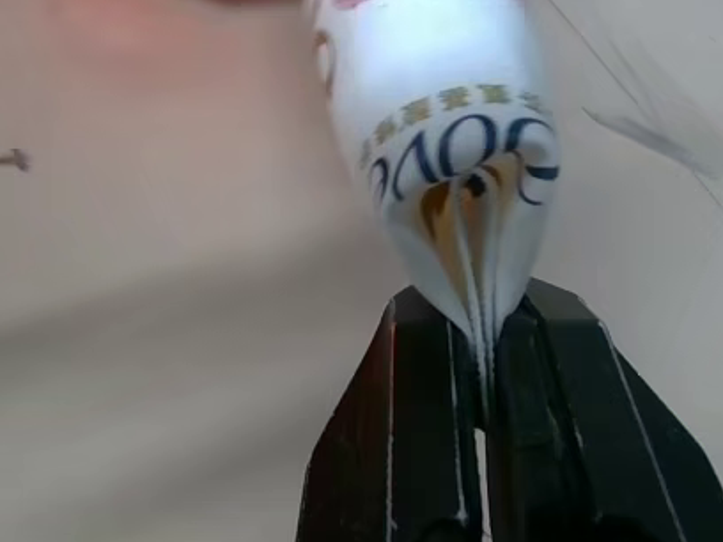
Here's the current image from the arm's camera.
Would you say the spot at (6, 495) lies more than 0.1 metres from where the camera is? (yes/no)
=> Yes
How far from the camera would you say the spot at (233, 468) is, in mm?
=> 157 millimetres
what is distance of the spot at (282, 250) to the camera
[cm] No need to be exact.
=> 19 centimetres
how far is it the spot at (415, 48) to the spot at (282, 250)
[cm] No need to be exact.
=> 11 centimetres
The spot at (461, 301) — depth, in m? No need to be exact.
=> 0.08 metres
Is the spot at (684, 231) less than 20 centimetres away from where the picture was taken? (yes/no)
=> No
